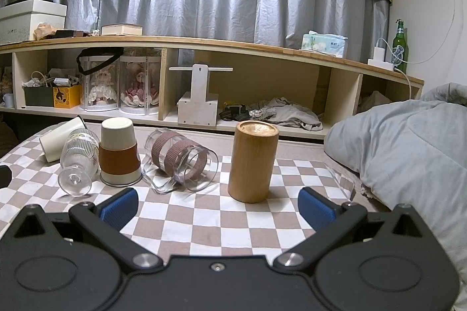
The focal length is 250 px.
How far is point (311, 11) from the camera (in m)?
1.005
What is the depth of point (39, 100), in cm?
85.3
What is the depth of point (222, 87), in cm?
103.6
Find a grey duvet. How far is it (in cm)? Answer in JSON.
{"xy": [414, 149], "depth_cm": 43.5}
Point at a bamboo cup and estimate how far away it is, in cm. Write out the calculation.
Pixel: (253, 161)
Edge pixels: (231, 159), (273, 165)
Size in the image = √((273 − 231)² + (165 − 159)²) = 42 px
Physical size ≈ 6.7 cm
Distance from the camera = focal length × physical size ÷ size in the image = 250 × 6.7 ÷ 42 = 39.9 cm
